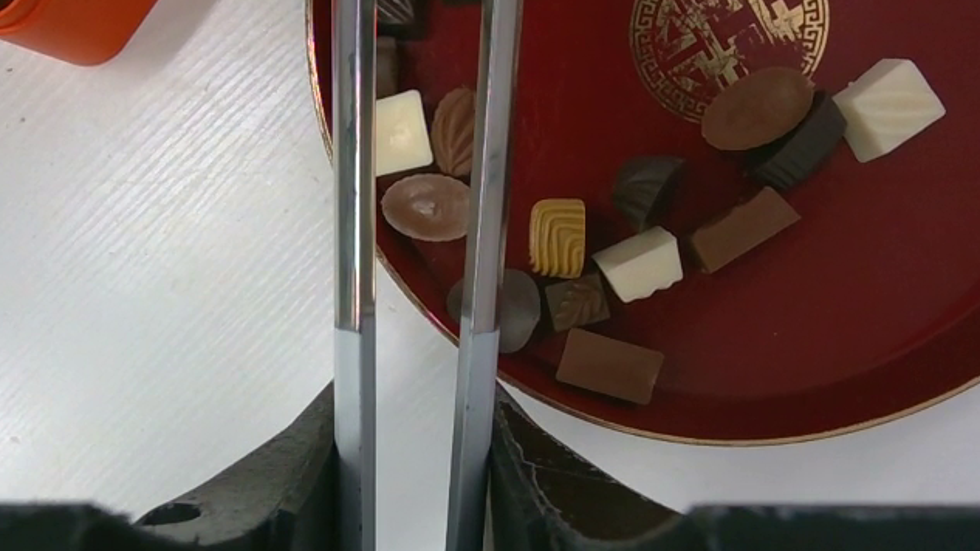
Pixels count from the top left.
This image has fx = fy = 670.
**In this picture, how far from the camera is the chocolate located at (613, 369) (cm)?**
roughly 25.0 cm

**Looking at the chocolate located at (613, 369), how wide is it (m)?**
roughly 0.020 m

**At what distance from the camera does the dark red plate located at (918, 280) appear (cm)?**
roughly 25.0 cm

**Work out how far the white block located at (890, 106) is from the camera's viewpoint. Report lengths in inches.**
roughly 8.9 in

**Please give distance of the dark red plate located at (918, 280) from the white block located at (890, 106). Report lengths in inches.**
roughly 2.7 in

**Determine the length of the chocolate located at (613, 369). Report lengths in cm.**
roughly 3.6 cm

